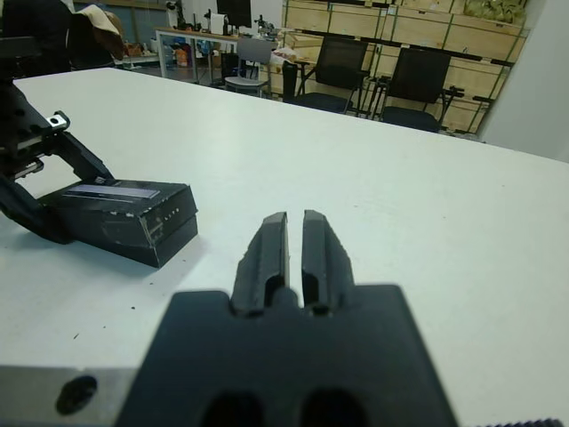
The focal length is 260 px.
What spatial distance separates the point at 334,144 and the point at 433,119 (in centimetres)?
219.5

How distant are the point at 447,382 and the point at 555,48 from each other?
283.2 cm

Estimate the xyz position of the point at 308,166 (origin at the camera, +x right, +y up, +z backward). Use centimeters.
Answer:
(2.1, 9.0, -38.6)

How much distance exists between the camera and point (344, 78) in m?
2.55

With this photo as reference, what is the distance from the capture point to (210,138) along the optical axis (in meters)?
0.43

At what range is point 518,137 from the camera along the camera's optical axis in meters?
2.10

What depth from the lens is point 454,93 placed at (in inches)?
93.62

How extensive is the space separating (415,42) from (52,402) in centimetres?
320.6

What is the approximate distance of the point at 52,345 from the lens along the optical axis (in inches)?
5.78

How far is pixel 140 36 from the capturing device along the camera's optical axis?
4.42 m

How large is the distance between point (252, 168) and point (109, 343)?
0.26 metres

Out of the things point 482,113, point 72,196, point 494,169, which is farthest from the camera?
point 482,113

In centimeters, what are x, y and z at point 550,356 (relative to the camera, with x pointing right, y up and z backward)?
(18.2, -9.1, -18.0)

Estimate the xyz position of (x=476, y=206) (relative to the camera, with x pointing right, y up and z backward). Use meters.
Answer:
(0.239, 0.028, -0.343)

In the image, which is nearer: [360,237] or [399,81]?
[360,237]

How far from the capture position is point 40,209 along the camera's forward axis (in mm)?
197

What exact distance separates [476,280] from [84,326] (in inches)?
11.76

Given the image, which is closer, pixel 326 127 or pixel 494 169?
pixel 494 169

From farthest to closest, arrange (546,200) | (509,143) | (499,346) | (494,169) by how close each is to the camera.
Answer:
(509,143) > (494,169) > (546,200) > (499,346)

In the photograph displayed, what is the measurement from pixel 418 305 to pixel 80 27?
8.695 ft

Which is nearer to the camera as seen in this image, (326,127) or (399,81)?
(326,127)

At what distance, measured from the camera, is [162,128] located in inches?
17.45

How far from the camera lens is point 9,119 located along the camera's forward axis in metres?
0.20
